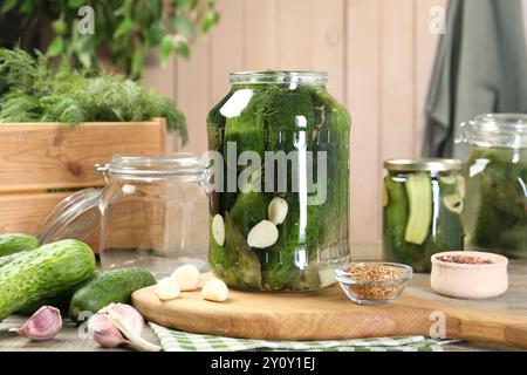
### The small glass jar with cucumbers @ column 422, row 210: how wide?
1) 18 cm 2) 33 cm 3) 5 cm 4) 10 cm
4

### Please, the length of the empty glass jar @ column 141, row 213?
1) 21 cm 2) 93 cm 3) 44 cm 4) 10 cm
1

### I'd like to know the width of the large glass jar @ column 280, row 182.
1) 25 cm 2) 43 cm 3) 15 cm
3

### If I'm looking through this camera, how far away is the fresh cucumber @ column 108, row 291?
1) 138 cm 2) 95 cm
1

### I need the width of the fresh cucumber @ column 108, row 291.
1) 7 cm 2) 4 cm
2

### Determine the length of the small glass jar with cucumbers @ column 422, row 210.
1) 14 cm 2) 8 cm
1

